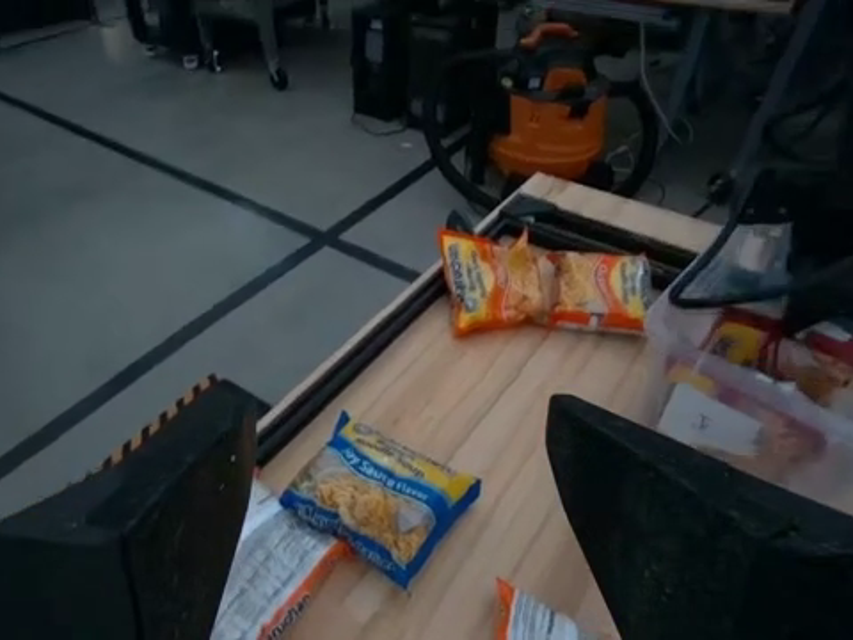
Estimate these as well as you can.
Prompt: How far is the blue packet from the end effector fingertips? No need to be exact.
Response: ~14 in

